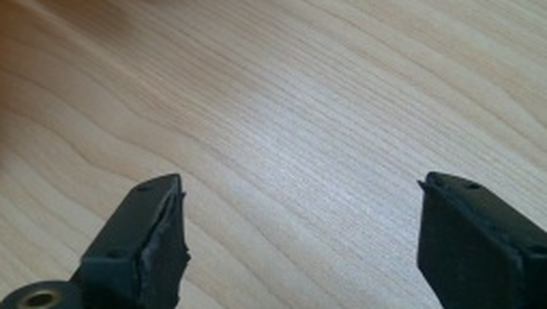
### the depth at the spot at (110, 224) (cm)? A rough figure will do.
I'd say 8 cm.

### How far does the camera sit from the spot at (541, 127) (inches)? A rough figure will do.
Looks like 7 in.

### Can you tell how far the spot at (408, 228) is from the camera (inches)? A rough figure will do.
It's roughly 6 in from the lens.

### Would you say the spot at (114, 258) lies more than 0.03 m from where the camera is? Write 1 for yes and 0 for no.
1

